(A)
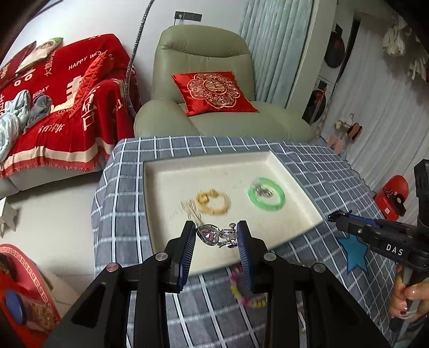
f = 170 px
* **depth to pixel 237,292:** 7 inches.
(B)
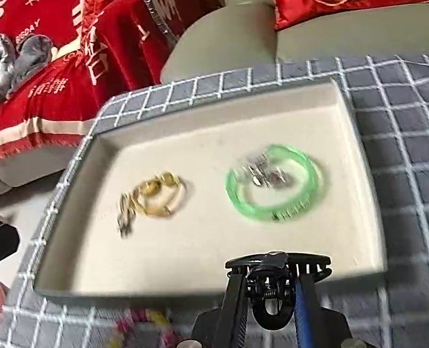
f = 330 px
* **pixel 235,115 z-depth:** 14 inches.
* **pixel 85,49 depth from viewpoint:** 33 inches.
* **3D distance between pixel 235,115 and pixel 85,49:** 27 inches.
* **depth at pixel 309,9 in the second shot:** 28 inches.
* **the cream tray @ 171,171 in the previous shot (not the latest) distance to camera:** 12 inches.
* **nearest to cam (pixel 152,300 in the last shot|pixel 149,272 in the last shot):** Pixel 152,300 in the last shot.
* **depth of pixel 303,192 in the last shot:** 10 inches.
